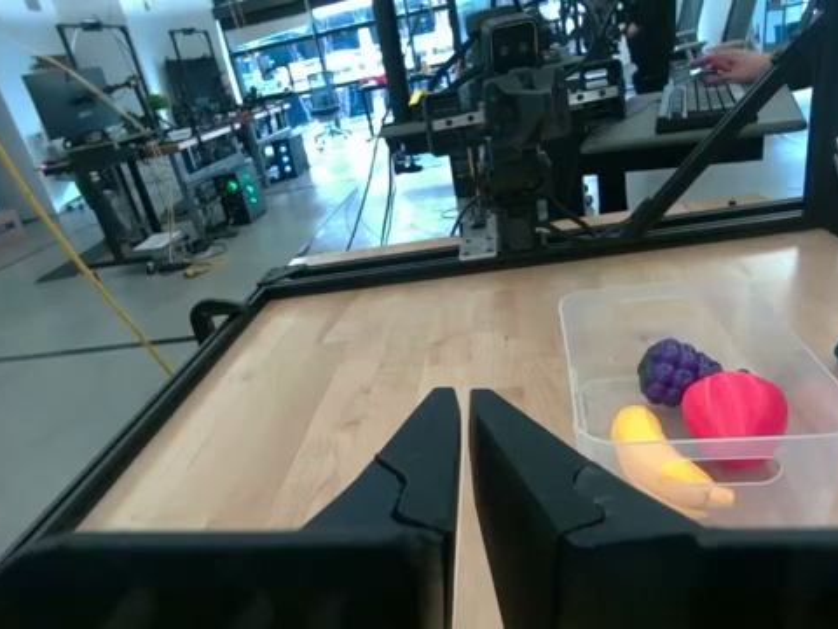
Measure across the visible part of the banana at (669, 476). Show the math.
Actual size ≈ 7.7 cm
Endpoints: (615, 422), (704, 510)
Size in the image = √((704 - 615)² + (510 - 422)²) = 125 px
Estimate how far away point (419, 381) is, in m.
0.529
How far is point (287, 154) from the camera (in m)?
5.177
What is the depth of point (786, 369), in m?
0.371
